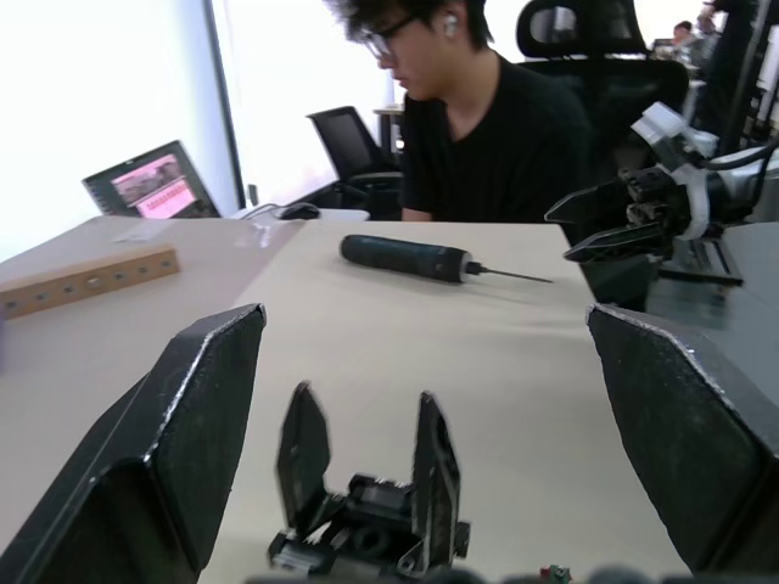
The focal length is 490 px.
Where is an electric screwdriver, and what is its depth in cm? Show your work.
Location: (436, 262)
Edge pixels: (341, 246), (550, 281)
Span in pixels = √((550 − 341)² + (281 − 246)²) = 212 px
Real span ≈ 25.7 cm
Depth = focal length × real span ÷ span in pixels = 490 × 25.7 ÷ 212 = 59.4 cm
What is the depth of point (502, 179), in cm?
86.9
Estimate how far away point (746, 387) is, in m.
0.07
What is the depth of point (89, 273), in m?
0.54
